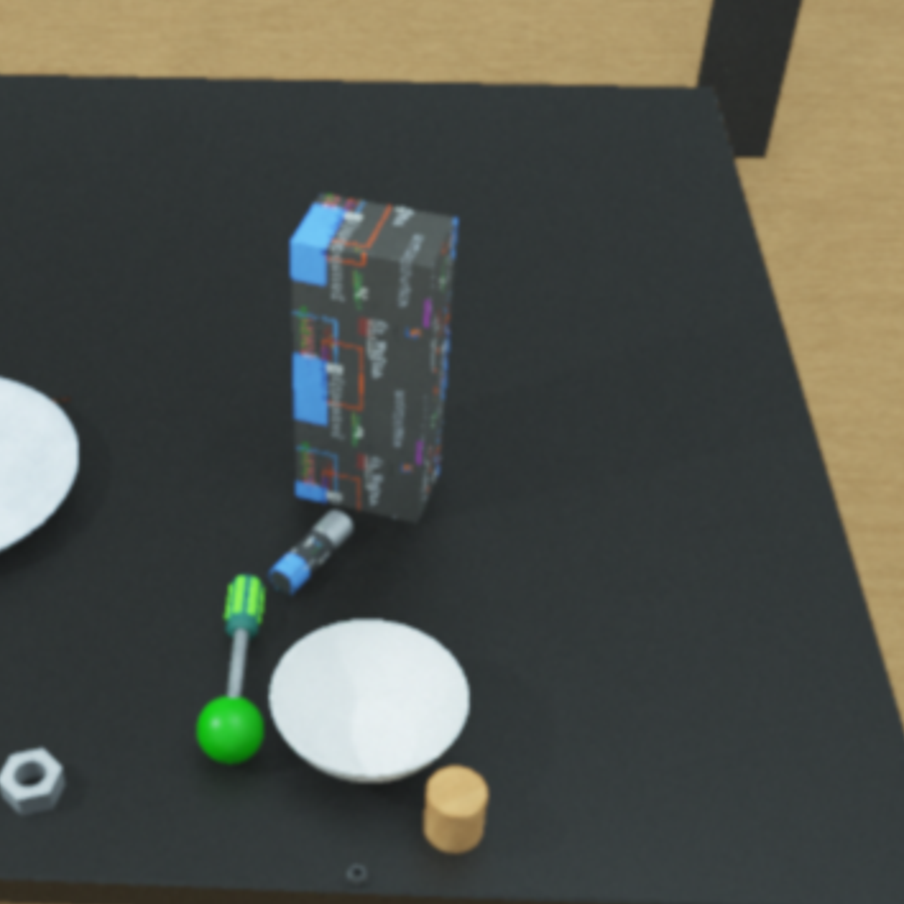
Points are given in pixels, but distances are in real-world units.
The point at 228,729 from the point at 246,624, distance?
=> Roughly 10.0 centimetres.
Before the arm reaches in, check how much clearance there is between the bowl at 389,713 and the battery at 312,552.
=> Roughly 7.6 centimetres.
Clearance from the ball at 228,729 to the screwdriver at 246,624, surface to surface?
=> Roughly 0.5 centimetres.
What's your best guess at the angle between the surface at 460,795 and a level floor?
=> Roughly 0 degrees.
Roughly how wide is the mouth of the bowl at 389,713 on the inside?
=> Roughly 11.5 centimetres.
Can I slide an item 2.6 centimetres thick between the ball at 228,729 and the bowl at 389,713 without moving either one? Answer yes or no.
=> No.
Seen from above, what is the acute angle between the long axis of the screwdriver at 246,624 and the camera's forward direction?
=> Roughly 4 degrees.
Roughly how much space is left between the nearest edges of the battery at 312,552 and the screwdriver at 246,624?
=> Roughly 1.0 centimetres.
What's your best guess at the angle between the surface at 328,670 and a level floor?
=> Roughly 55 degrees.
